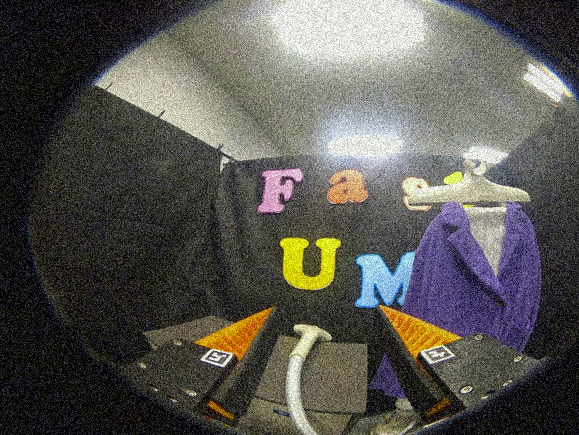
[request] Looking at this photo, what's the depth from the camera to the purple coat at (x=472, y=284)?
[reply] 250mm
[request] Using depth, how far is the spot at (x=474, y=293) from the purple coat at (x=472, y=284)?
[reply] 25mm
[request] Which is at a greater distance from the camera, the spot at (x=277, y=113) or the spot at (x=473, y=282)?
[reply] the spot at (x=277, y=113)
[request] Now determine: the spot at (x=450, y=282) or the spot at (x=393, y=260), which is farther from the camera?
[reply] the spot at (x=393, y=260)
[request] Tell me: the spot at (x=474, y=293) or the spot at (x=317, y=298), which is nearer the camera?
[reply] the spot at (x=474, y=293)
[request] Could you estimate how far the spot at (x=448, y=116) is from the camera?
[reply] 1577mm
